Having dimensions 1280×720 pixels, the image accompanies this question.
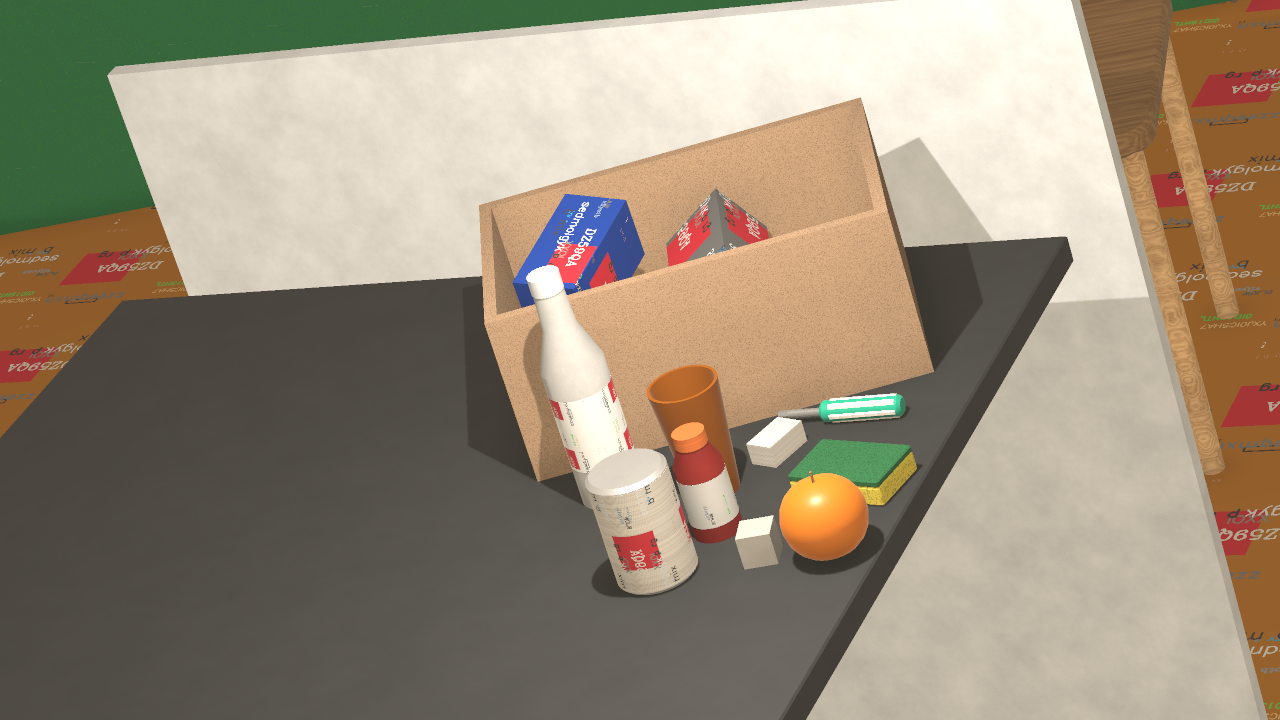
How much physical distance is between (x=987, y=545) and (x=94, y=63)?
8.312 feet

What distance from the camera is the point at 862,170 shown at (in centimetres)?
442.5

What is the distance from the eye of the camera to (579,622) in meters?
4.026

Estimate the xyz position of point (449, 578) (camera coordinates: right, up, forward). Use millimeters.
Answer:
(-172, -197, 4161)

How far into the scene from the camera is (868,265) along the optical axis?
13.760ft

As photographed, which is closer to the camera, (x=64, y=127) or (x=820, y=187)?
(x=820, y=187)

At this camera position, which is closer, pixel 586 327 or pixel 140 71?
pixel 586 327

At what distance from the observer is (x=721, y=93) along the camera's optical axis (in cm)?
463.4

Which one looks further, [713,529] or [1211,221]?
[1211,221]

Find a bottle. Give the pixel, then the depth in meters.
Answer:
(576, 381), 4.130 meters

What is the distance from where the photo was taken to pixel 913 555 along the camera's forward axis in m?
4.853

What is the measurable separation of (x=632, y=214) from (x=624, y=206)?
0.471 ft

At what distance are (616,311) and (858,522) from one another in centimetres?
36.4

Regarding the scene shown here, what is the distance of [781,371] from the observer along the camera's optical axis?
423.8cm

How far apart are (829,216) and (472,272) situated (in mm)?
561

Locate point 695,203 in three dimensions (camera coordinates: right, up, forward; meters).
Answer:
(0.053, 0.150, 4.431)

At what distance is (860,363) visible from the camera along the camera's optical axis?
166.86 inches

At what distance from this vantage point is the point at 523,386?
4.231 metres
